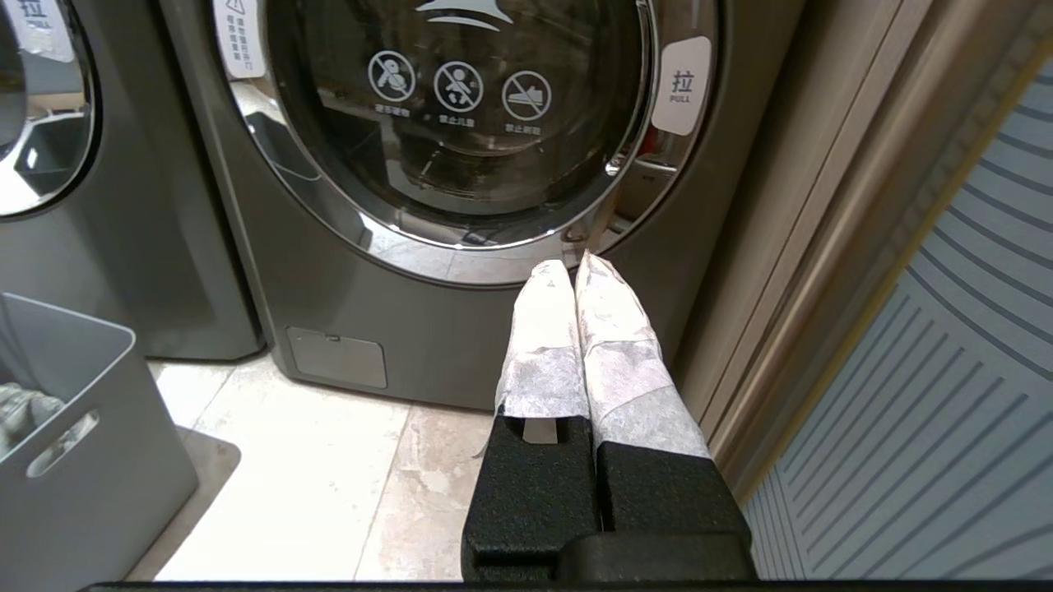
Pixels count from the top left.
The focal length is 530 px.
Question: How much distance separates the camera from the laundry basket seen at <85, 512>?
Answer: 584 mm

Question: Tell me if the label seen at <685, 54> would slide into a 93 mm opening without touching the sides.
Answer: Yes

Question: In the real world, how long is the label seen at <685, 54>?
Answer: 95 mm

